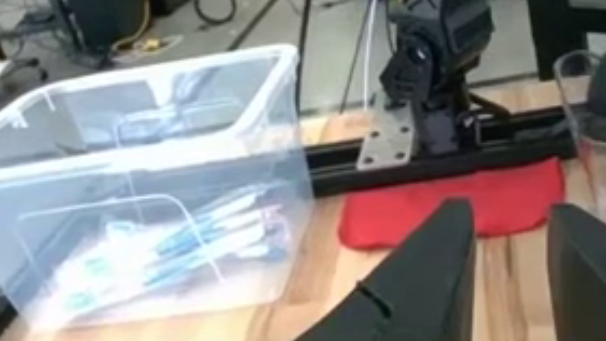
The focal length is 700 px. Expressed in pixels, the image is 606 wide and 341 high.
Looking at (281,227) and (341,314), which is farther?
(281,227)

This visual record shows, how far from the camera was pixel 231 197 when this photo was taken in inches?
20.29

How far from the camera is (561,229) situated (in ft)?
0.300

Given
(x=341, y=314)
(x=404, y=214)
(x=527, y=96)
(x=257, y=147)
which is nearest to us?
(x=341, y=314)

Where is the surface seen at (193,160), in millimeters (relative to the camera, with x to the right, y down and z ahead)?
(-70, -8, 495)

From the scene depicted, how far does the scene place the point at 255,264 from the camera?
0.541 m

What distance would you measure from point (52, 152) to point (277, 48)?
0.211m

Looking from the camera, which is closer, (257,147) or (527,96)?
(257,147)

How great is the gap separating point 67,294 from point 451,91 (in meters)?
0.347

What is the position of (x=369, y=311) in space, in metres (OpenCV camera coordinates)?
(0.007, 0.014, 0.071)

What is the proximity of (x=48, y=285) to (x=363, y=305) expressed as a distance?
554mm

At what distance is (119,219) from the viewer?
0.536 meters

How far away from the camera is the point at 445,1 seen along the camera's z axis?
55.0 centimetres

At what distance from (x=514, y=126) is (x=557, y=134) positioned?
4.9cm

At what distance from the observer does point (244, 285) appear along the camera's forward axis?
0.553 meters

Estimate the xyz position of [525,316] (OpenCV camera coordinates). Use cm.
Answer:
(14.6, 9.6, 45.0)

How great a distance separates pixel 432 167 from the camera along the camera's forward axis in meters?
0.624

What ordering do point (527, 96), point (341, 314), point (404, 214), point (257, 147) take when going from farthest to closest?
point (527, 96) → point (404, 214) → point (257, 147) → point (341, 314)

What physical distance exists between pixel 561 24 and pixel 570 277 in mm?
831

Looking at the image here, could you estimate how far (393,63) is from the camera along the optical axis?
23.57 inches

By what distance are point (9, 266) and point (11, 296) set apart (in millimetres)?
31

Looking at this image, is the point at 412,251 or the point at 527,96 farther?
the point at 527,96

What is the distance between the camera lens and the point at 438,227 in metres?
0.094
